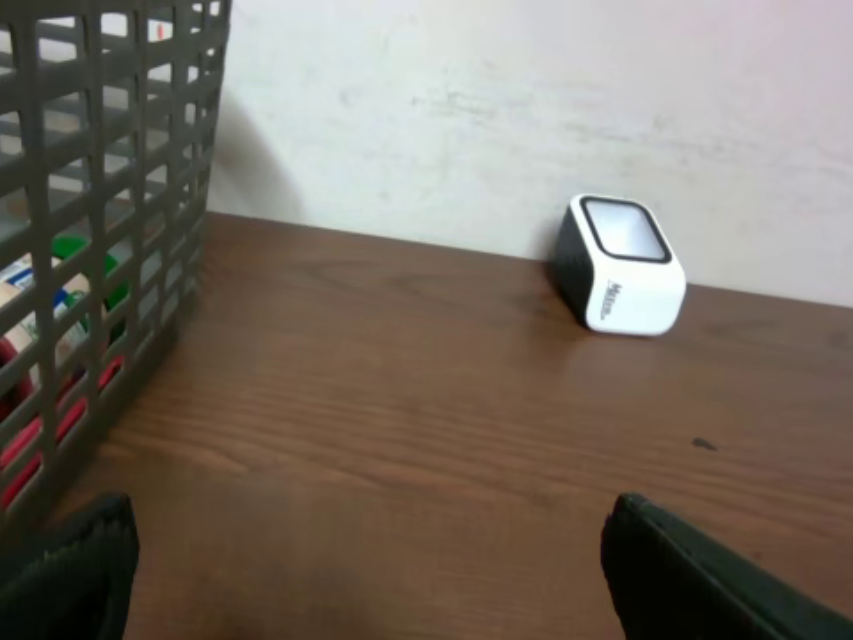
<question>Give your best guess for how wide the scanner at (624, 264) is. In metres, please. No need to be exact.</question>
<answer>About 0.13 meters</answer>
